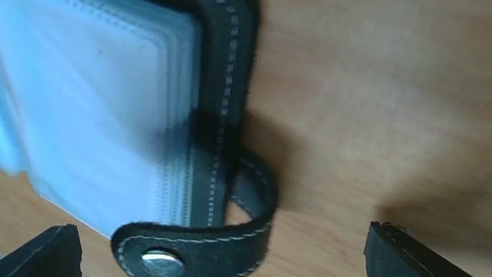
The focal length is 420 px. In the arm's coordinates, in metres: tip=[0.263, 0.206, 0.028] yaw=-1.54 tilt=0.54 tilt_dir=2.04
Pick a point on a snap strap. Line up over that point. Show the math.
Snap strap: at (202, 251)
Spot straight below the gripper: (223, 246)
Offset right in the picture ≈ -0.002 m
Offset up in the picture ≈ 0.005 m
Picture right, in the arm's axes = (cos(yaw), sin(yaw)) = (cos(-1.54), sin(-1.54)) = (0.031, -1.000)
Picture up, in the arm's axes = (-sin(yaw), cos(yaw)) = (1.000, 0.031)
Move = offset right × picture right + offset up × picture up = -0.002 × (0.031, -1.000) + 0.005 × (1.000, 0.031) = (0.005, 0.002) m
Target = tip + move = (0.263, 0.206) + (0.005, 0.002) = (0.268, 0.208) m
Length of the move = √(0.005² + 0.002²) = 0.005 m
Lined up already (within 0.02 m)? 0.005 < 0.02, so yes
